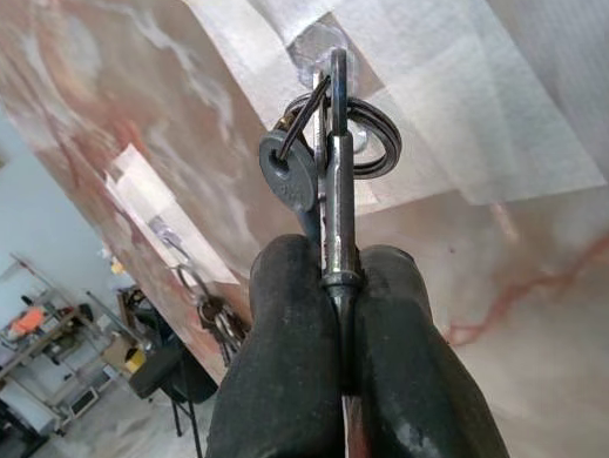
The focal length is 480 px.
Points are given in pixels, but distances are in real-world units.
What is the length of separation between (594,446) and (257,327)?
0.553 feet

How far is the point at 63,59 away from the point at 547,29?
293 mm

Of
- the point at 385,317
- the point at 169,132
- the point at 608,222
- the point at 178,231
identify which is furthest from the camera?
the point at 178,231

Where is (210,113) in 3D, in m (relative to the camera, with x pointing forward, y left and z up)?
(0.221, 0.043, 0.053)

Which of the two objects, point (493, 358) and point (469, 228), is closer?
point (469, 228)

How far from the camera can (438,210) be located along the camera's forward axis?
6.18 inches

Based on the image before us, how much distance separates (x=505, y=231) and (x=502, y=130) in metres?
0.03

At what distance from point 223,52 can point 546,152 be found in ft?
0.40

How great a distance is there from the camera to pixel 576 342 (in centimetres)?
15.0

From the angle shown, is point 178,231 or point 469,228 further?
point 178,231

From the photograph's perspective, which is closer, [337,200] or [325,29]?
[337,200]

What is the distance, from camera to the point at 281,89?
0.575 feet

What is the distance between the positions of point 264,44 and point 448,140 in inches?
2.89

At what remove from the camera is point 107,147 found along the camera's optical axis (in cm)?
34.5

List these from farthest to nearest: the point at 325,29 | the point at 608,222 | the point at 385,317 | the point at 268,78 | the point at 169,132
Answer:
the point at 169,132, the point at 268,78, the point at 325,29, the point at 608,222, the point at 385,317

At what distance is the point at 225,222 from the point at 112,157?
5.04 inches

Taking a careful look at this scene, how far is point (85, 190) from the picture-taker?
0.46m

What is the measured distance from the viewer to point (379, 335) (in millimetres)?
69

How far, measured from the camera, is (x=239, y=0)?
0.528ft

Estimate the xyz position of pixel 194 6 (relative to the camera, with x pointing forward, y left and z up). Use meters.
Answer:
(0.180, 0.041, 0.083)

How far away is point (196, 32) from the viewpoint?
190mm

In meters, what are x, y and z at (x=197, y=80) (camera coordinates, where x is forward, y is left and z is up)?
(0.210, 0.047, 0.065)

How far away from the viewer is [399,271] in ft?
0.28
